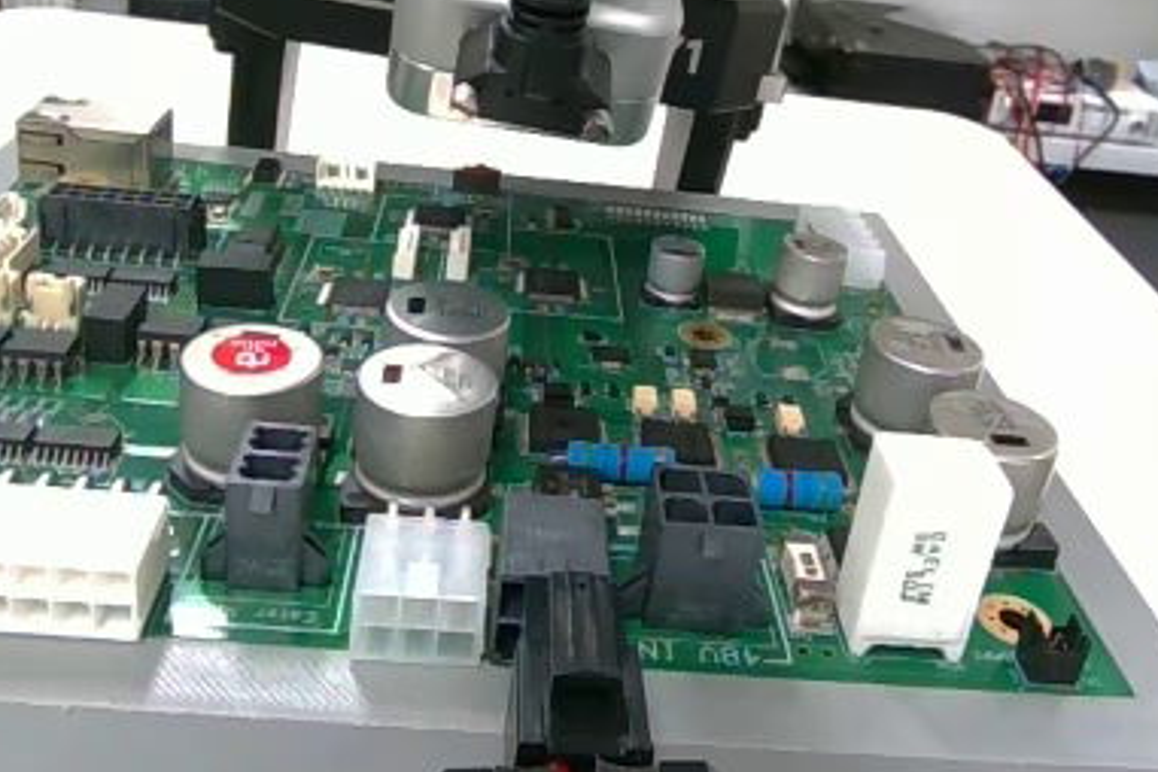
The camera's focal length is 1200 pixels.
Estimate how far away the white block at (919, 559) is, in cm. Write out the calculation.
True size ≈ 2.3 cm
Endpoints: (898, 646), (949, 442)
Size in the image = √((949 - 898)² + (646 - 442)²) = 210 px
Distance from the camera = focal length × true size / size in the image = 1200 × 2.3 / 210 = 13.1 cm
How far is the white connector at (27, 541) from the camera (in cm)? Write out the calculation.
True size ≈ 1.5 cm
Endpoints: (21, 631), (31, 486)
Size in the image = √((31 - 21)² + (631 - 486)²) = 145 px
Distance from the camera = focal length × true size / size in the image = 1200 × 1.5 / 145 = 12.4 cm
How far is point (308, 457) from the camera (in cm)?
13.5
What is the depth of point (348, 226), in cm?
23.6
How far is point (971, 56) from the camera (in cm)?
253.4
